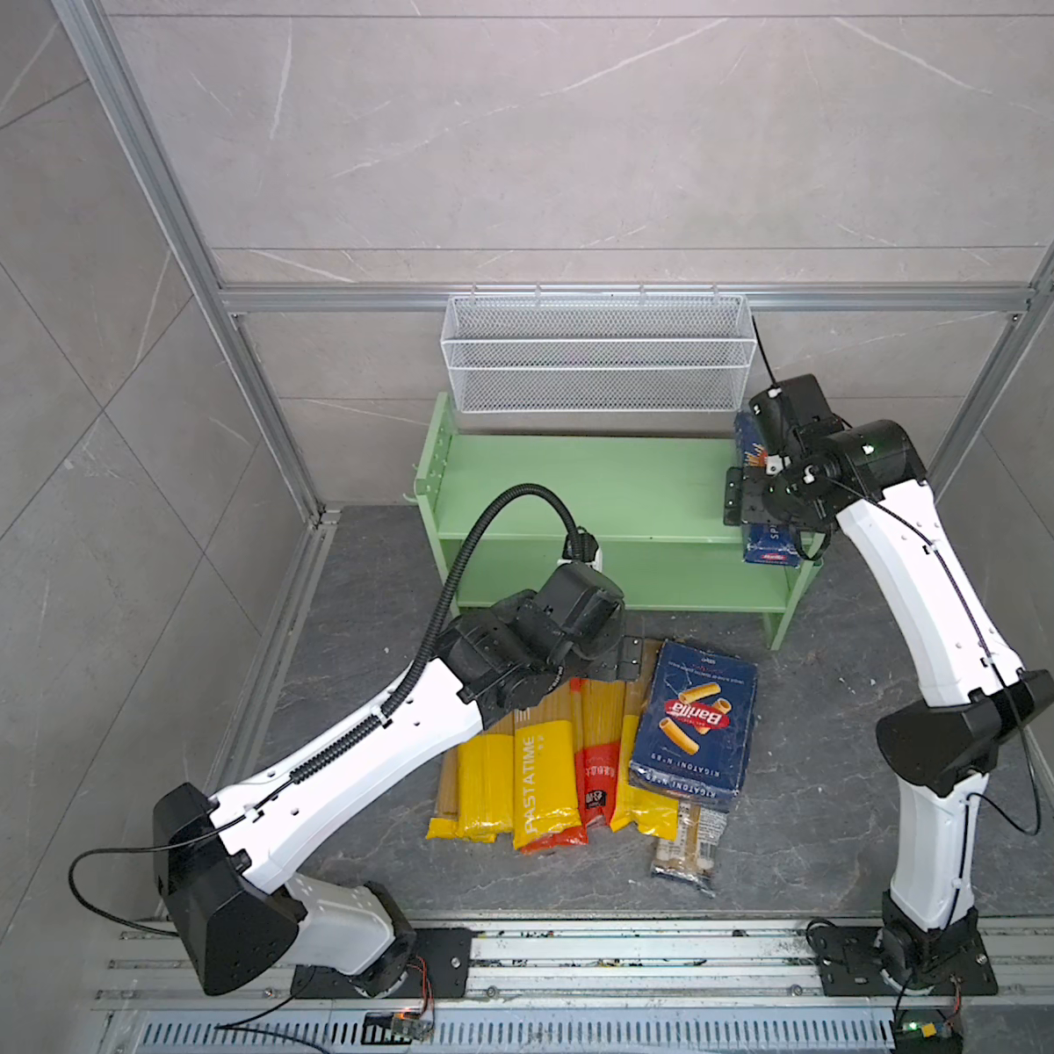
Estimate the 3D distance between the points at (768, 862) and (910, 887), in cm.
21.5
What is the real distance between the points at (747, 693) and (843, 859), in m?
0.240
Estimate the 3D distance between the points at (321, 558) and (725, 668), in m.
0.747
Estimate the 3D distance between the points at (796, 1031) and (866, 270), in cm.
97.6
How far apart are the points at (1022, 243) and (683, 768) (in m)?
0.862
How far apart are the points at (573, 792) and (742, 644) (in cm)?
37.9
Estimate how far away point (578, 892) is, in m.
0.807
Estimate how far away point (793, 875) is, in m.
0.819
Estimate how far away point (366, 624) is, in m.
1.055
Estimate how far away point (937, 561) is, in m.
0.513
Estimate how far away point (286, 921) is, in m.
0.439
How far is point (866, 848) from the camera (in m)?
0.839
